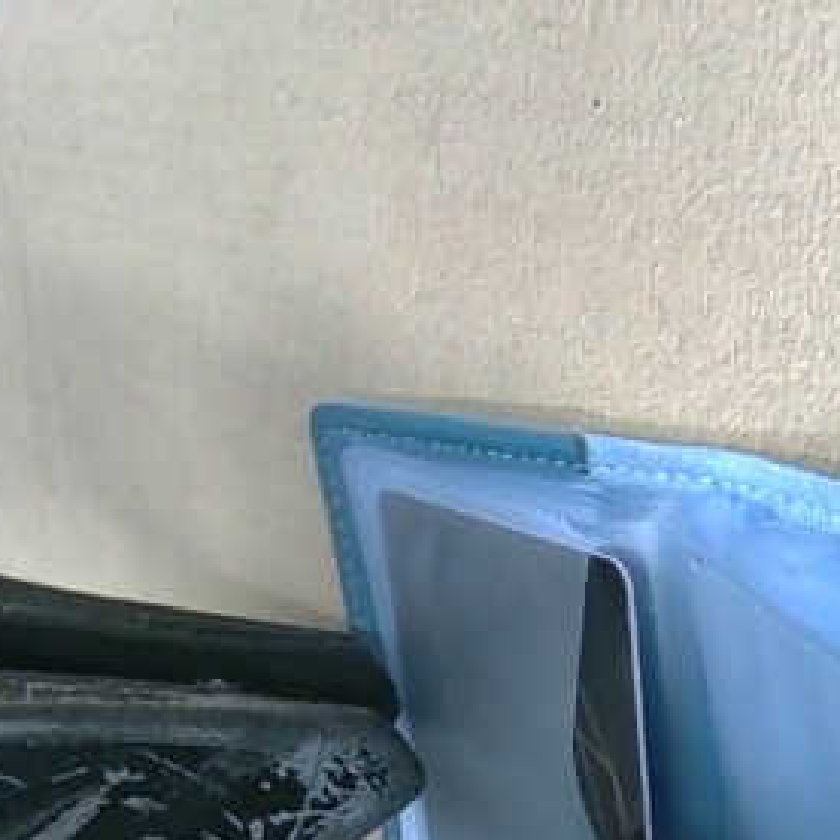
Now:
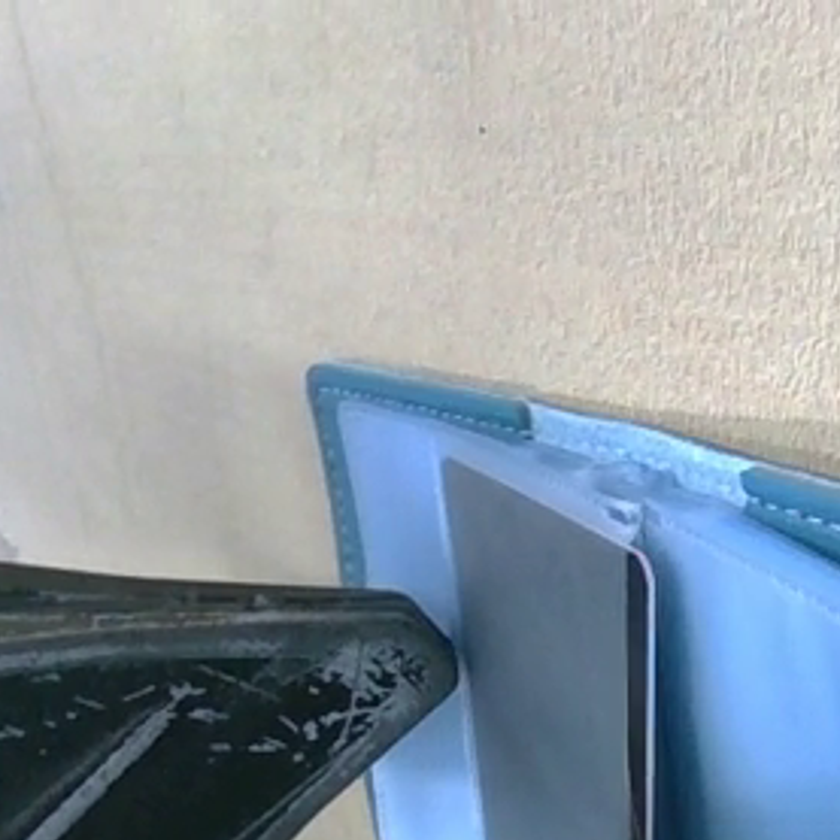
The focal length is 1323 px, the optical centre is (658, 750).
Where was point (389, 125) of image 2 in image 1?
[465, 83]
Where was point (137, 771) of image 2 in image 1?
moved
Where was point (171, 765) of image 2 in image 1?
moved
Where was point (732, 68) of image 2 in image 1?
out of view
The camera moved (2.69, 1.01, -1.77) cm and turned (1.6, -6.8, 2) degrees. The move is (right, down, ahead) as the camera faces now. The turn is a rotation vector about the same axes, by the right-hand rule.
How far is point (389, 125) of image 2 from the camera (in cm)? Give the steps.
Same point in image 1: (465, 83)
Lens distortion: small
Without the rotation = (465, 83) rotated by (-1.6, 6.8, -2) degrees = (603, 140)
Parallax in x = 603 - 389 = 214 px
Pixels from centre = 603 - 658 = -55 px
Depth = (focal length × move right - pixels from centre × move ahead) / parallax = (1323 × 2.69 - (-55) × (-1.77)) / 214 = (3558.87 - 97.35) / 214 = 3461.52 / 214 = 16.2 cm
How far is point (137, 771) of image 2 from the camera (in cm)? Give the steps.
Same point in image 1: it moved, so can't triangulate
Depth ≈ 16.4 cm
